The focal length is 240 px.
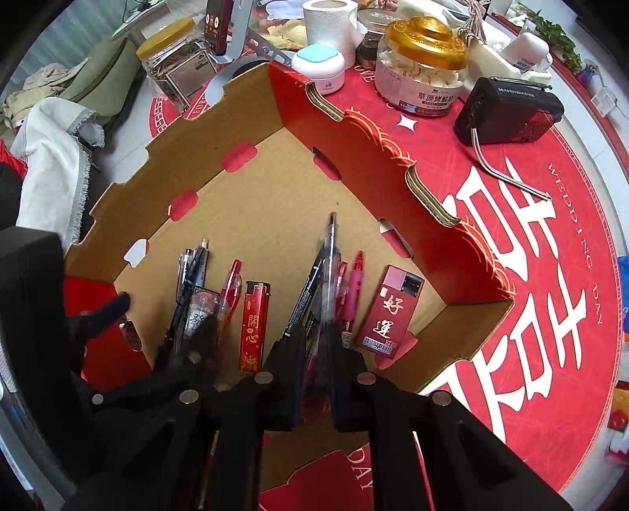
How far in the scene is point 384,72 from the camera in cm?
18.8

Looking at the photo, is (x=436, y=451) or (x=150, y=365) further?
(x=150, y=365)

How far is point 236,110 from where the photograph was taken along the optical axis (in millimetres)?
171

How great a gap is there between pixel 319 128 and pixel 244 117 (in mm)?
76

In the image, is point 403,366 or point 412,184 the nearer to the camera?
point 412,184

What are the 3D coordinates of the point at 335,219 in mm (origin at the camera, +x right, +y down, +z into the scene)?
(16, -42, 205)

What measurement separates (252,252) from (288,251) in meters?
0.033

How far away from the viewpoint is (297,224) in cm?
20.8

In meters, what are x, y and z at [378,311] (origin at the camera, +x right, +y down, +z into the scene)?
(0.047, 0.033, 0.179)

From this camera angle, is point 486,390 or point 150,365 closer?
point 486,390

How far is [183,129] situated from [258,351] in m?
0.193

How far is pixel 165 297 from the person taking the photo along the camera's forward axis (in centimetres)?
21.0

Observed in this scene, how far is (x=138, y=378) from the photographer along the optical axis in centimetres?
17.4

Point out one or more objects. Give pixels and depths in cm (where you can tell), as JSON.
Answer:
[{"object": "yellow-lidded jar", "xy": [172, 59]}, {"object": "red table mat", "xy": [550, 244]}, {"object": "paper roll", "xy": [332, 23]}, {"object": "gold-lidded jar", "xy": [423, 70]}, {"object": "red card box", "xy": [390, 310], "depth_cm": 17.8}, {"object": "black radio", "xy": [507, 110]}]

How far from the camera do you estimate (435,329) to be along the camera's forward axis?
16.5 cm

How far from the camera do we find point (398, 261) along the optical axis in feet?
0.642

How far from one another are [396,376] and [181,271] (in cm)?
20.0

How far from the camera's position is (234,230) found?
0.699 ft
